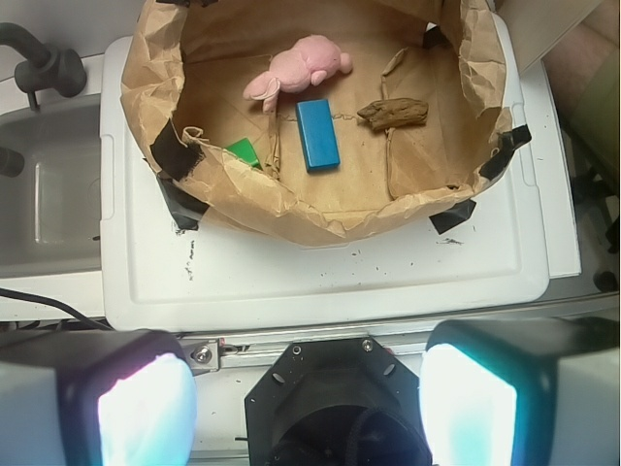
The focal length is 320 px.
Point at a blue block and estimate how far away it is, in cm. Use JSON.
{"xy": [317, 134], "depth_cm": 28.6}
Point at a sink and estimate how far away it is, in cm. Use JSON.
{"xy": [49, 195], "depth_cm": 34.5}
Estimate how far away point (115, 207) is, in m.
0.296
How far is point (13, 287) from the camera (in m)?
0.312
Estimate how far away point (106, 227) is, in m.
0.294
